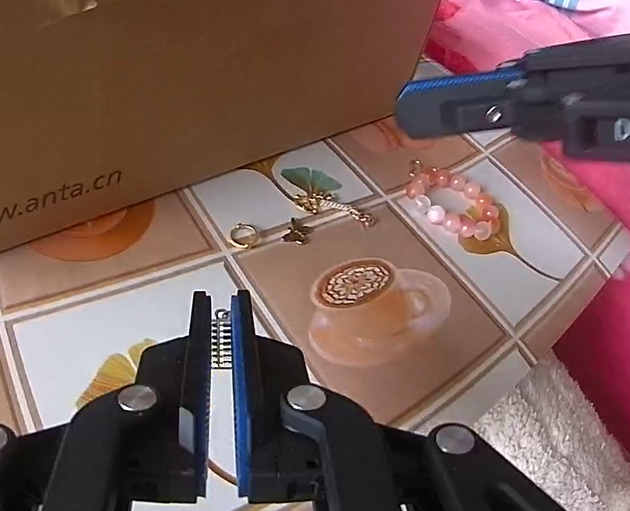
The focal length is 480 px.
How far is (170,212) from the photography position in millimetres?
206

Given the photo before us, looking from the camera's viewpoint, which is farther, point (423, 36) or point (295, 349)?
point (423, 36)

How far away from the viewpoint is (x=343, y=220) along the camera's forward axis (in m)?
0.233

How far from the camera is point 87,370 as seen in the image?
14.8cm

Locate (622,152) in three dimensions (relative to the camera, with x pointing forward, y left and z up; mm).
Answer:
(114, -89, 25)

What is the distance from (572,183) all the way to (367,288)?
0.198 meters

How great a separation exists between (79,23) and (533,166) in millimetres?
291

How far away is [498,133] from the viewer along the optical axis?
1.046 ft

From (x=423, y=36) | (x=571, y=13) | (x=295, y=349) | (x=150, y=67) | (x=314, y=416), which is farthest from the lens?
(x=571, y=13)

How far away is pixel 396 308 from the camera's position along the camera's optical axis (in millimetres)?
205

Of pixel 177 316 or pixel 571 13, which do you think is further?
pixel 571 13

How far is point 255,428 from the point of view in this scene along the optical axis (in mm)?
79

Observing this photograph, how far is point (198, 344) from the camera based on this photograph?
98mm

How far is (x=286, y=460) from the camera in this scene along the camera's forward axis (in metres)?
0.076

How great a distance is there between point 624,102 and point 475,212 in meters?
0.152

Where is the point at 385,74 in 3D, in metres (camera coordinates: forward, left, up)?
(0.266, -0.044, 0.104)

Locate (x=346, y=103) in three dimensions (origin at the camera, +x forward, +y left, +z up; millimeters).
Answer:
(260, -19, 84)

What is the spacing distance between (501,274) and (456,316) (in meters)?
0.046

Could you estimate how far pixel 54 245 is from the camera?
0.176 meters

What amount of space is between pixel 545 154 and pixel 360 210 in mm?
171

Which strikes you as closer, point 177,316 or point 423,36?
point 177,316

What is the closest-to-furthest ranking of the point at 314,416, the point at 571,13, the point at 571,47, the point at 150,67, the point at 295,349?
the point at 314,416, the point at 295,349, the point at 150,67, the point at 571,47, the point at 571,13

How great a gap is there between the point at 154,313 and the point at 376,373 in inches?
3.44
